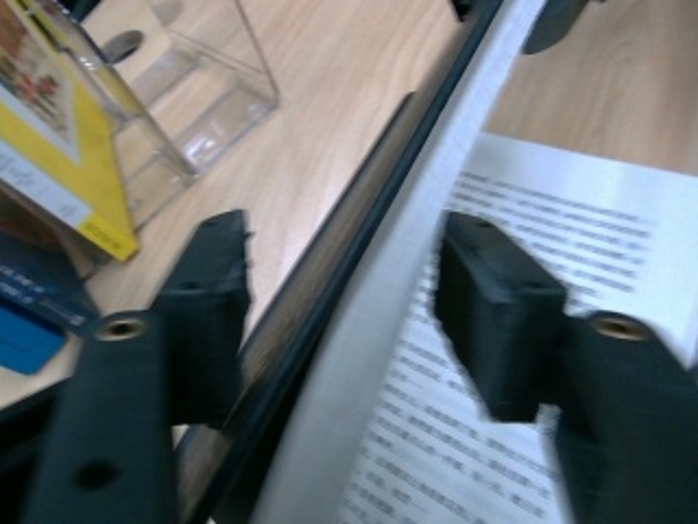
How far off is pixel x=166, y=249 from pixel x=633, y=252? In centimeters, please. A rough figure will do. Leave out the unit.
24
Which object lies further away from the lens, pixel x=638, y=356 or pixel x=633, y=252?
pixel x=633, y=252
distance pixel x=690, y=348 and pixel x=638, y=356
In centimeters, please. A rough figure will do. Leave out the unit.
16
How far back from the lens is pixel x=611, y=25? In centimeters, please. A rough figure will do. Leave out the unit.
29
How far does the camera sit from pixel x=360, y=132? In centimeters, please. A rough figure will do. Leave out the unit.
29
